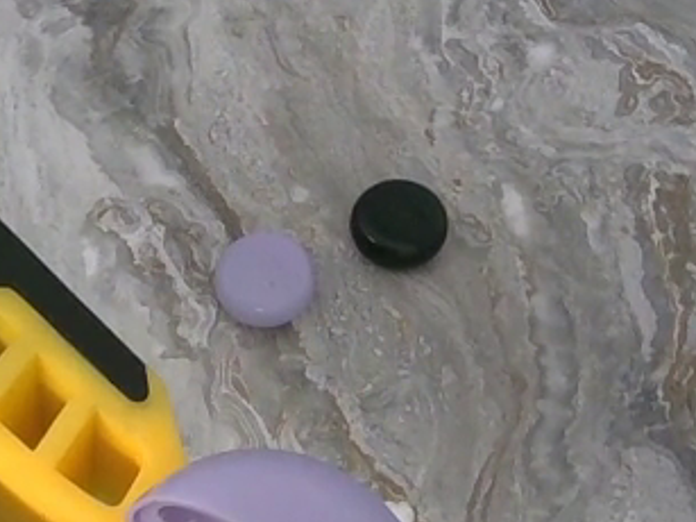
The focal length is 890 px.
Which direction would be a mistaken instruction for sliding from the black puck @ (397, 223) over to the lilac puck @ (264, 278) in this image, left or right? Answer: right
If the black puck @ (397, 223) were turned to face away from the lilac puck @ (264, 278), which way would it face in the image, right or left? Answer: right
